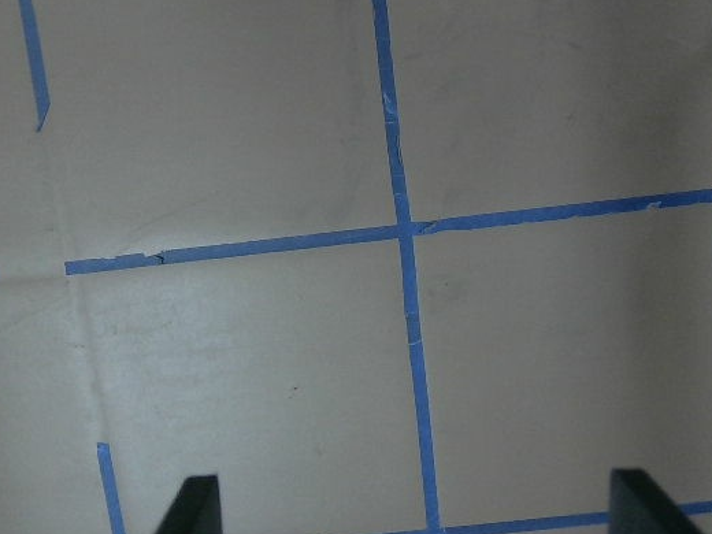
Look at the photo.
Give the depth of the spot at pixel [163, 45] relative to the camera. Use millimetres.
It's 441 millimetres away.
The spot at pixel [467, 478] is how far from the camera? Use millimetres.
Depth: 488 millimetres.
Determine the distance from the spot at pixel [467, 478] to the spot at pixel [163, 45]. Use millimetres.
It comes to 387 millimetres.
